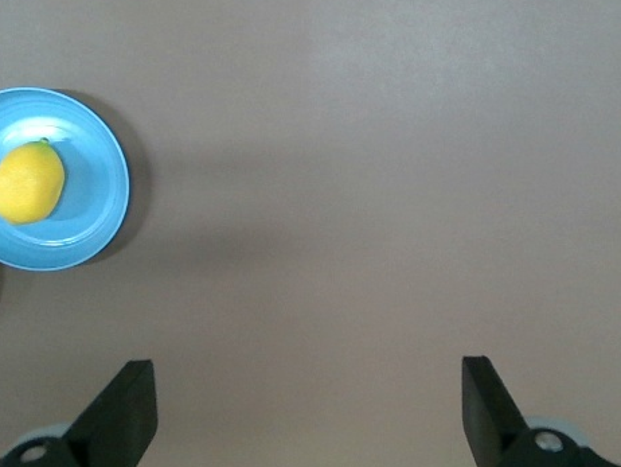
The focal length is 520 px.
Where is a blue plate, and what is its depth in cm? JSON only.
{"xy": [8, 119], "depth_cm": 55.0}
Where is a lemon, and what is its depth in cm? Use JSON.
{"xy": [26, 186], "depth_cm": 51.6}
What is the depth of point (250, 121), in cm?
57.1
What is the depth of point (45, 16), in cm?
54.7
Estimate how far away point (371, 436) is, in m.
0.637
